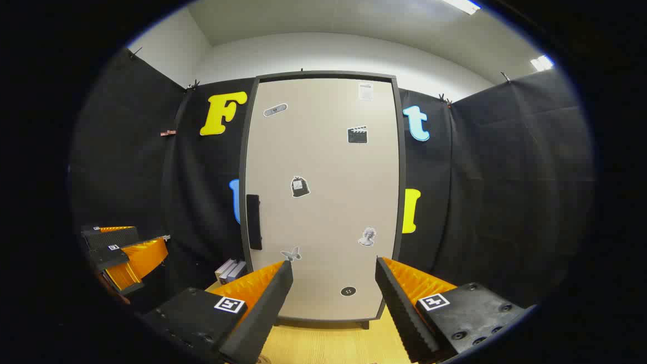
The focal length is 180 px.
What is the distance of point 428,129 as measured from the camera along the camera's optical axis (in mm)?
852

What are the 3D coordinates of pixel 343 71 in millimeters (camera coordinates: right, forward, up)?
(45, 353, 308)

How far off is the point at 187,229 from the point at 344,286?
886 mm

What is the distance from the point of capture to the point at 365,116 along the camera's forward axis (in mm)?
345

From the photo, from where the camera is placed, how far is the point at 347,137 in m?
0.34

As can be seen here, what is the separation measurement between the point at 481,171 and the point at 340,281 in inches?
33.50

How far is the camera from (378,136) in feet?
1.12

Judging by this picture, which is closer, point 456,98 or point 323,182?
point 323,182

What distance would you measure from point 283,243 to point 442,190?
0.93 m

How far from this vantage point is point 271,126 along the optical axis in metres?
0.35

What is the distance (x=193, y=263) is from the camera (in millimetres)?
724

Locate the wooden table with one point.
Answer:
(329, 348)

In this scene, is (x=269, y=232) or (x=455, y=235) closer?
(x=269, y=232)

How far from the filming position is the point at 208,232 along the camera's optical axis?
0.76 m

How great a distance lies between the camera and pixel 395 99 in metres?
0.34

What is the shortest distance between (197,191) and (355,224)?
0.82 meters

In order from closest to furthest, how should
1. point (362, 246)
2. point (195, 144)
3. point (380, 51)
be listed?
point (362, 246), point (195, 144), point (380, 51)

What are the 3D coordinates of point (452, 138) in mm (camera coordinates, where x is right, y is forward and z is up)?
(774, 833, 296)

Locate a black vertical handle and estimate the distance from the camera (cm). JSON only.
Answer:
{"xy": [253, 221], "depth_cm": 34.1}
